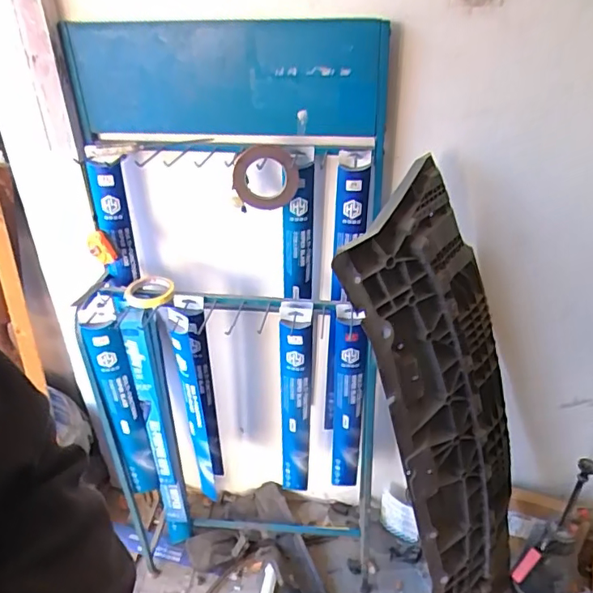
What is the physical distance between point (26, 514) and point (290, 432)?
0.925 metres

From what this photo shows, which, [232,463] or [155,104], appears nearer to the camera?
[155,104]

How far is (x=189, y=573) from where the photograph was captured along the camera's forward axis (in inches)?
57.12

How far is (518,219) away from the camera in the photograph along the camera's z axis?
4.035 ft

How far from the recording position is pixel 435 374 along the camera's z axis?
1.070m

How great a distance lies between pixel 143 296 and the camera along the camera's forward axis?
1.063 metres

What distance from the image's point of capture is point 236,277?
1.220 m

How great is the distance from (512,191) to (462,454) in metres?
0.598

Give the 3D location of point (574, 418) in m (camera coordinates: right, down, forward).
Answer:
(0.695, 0.305, 1.326)

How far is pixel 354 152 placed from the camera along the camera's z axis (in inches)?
38.55

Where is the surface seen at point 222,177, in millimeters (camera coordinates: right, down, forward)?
(-137, -220, 983)

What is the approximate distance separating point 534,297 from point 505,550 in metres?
0.659

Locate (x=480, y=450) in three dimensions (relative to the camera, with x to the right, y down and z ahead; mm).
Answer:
(417, 348, 1202)

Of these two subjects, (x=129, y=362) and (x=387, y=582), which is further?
(x=387, y=582)

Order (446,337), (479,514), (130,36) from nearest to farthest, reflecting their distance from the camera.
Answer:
(130,36), (446,337), (479,514)

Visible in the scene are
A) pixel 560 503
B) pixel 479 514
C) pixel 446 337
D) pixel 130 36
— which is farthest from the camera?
pixel 560 503

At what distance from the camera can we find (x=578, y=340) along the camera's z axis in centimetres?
129.7

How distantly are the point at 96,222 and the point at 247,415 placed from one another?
675 mm

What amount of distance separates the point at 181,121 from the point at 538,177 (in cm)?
78.3

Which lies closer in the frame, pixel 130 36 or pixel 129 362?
pixel 130 36

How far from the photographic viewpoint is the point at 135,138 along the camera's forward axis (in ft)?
3.297

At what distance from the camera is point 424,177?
0.956m

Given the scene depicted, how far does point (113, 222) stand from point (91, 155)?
0.136 meters
